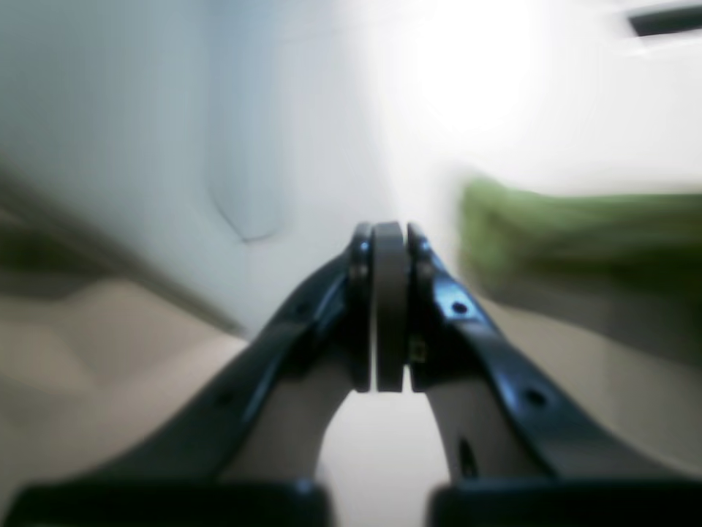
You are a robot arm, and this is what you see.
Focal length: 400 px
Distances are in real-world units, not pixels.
<question>What's the distance between pixel (188, 359) and pixel (367, 91)? Round it.</question>
<answer>roughly 38 centimeters</answer>
<question>Estimate how far from the lens pixel (684, 430) is. Round it.</question>
<answer>Approximately 28 centimeters.</answer>
<question>Which one is farther, camera-wise: pixel (367, 91) or pixel (251, 280)?</question>
<answer>That's pixel (367, 91).</answer>
<question>how far away is pixel (269, 148) from the camera in this shot
Round it.</question>
<answer>It's 50 centimeters away.</answer>
